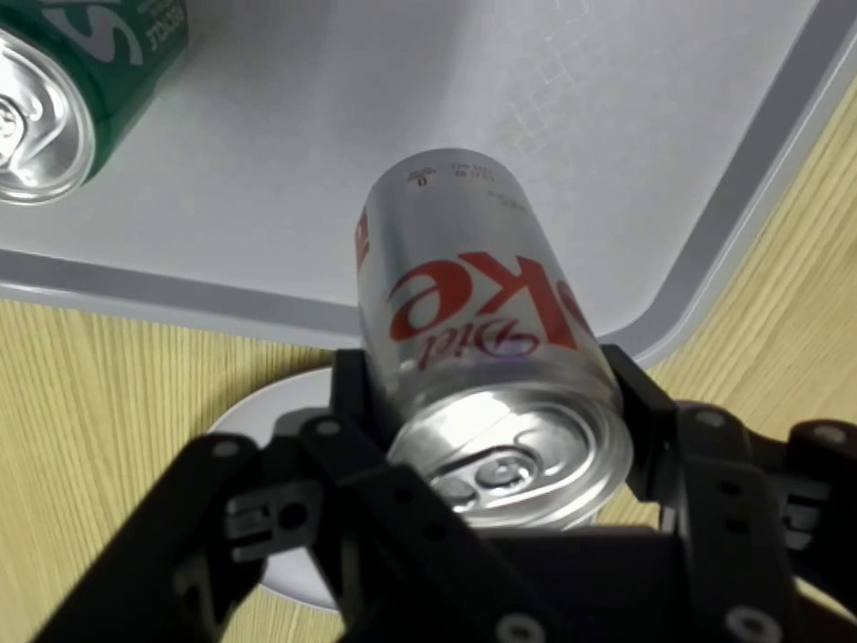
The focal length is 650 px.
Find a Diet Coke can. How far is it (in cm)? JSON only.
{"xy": [492, 376], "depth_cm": 12.6}
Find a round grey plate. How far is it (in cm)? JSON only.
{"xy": [294, 581], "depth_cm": 49.6}
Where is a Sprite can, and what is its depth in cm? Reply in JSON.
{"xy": [28, 72], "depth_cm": 17.3}
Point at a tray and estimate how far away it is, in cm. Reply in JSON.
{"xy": [647, 105], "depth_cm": 27.2}
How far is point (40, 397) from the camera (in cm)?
40.3
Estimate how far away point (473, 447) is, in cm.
13.2
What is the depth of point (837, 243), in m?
0.31
